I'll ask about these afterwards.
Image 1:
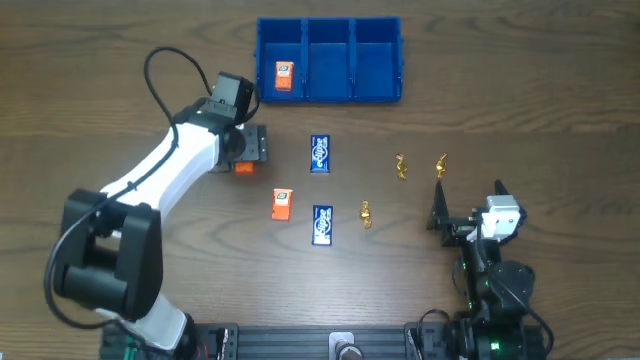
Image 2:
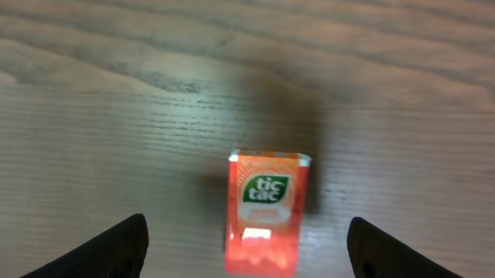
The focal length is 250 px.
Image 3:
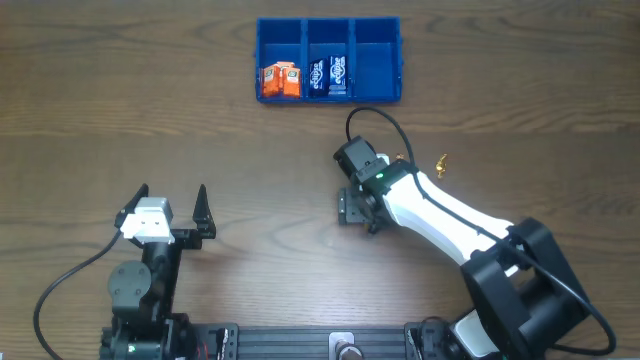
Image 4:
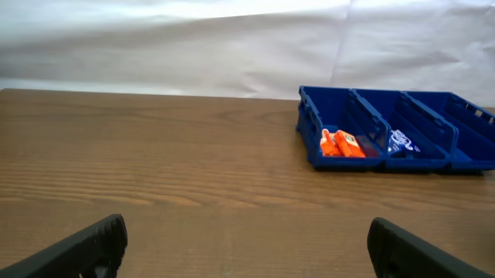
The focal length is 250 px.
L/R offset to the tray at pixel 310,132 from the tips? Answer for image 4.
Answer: Right by 0.088 m
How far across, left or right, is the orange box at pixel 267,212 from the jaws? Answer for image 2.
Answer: Right by 0.011 m
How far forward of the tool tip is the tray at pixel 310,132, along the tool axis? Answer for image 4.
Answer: Approximately 0.291 m
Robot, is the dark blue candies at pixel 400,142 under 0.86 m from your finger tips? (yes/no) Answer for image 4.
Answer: Yes
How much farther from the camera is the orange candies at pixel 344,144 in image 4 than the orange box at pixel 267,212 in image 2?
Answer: 0.263 m
